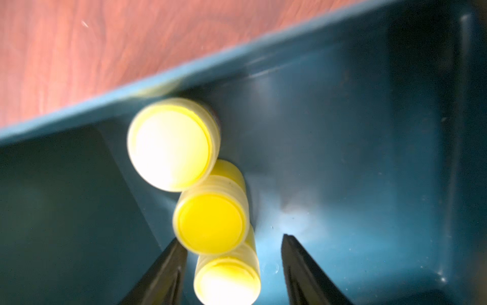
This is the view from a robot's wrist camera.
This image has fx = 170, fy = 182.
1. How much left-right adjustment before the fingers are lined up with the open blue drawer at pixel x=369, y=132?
0.078 meters right.
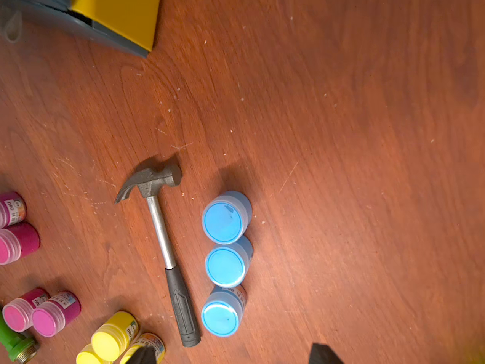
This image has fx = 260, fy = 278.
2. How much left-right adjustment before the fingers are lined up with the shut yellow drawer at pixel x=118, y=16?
0.070 meters left.
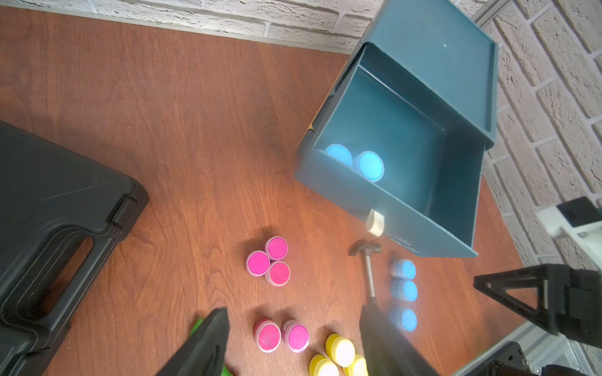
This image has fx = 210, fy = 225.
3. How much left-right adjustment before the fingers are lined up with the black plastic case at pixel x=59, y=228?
0.249 meters left.
